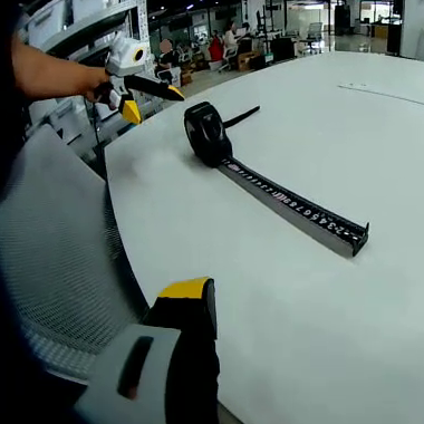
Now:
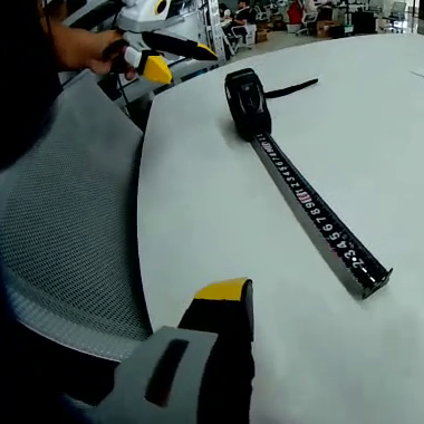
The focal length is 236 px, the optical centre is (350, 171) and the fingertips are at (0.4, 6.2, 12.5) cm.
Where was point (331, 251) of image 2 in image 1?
[317, 228]
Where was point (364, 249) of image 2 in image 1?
[341, 218]
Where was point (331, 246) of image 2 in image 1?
[316, 223]
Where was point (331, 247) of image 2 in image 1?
[316, 224]
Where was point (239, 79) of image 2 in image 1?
[199, 112]
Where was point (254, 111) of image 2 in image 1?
[217, 138]
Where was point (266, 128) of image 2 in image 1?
[228, 153]
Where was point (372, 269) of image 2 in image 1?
[353, 231]
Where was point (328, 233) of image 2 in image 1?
[309, 216]
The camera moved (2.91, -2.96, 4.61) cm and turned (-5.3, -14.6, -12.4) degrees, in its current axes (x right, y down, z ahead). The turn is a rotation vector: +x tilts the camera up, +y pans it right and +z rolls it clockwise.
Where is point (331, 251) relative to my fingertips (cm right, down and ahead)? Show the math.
In image 1: (317, 228)
Lens distortion: small
Without the rotation = (317, 228) rotated by (5.3, 14.6, 12.4) degrees = (368, 203)
Shift in y = 203 - 251 = -48 px
Pixels from centre = 203 - 171 = 32 px
Depth = (focal length · move down - pixels from centre · move ahead) / shift = (236 · (-2.96) - 32 · 4.61) / (-48) = (-698.56 - 147.52) / (-48) = -846.08 / (-48) = 17.6 cm
Right of the camera ≈ -1.4 cm
Down from the camera ≈ 6.3 cm
From the fingertips = (right, down, depth) - fingertips = (-1.4, 6.3, 17.6) - (0.4, 6.2, 12.5) = (-1.8, 0.1, 5.1) cm
Between the fingers? no
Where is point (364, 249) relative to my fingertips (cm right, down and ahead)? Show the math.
In image 1: (341, 218)
Lens distortion: small
Without the rotation = (341, 218) rotated by (5.3, 14.6, 12.4) degrees = (394, 200)
Shift in y = 200 - 249 = -49 px
Pixels from centre = 200 - 171 = 29 px
Depth = (focal length · move down - pixels from centre · move ahead) / shift = (236 · (-2.96) - 29 · 4.61) / (-49) = (-698.56 - 133.69) / (-49) = -832.25 / (-49) = 17.0 cm
Right of the camera ≈ 1.0 cm
Down from the camera ≈ 5.9 cm
From the fingertips = (right, down, depth) - fingertips = (1.0, 5.9, 17.0) - (0.4, 6.2, 12.5) = (0.6, -0.3, 4.5) cm
Between the fingers? no
